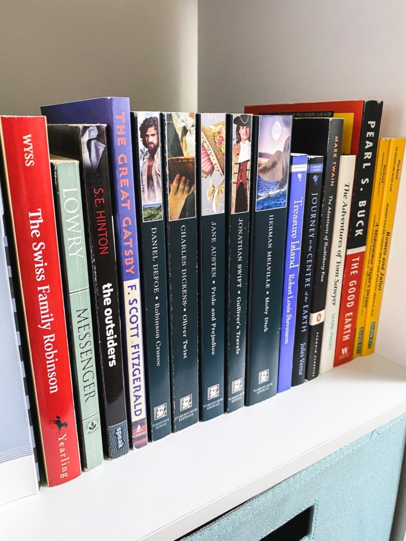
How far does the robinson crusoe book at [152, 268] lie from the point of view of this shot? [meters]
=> Depth: 0.392 meters.
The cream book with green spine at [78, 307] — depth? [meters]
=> Roughly 0.372 meters from the viewpoint.
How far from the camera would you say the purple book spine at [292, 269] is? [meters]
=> Roughly 0.453 meters from the viewpoint.
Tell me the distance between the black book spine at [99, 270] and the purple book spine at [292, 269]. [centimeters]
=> Roughly 14.9 centimeters in a straight line.
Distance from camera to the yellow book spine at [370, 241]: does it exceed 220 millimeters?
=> yes
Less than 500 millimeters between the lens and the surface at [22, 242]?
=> yes
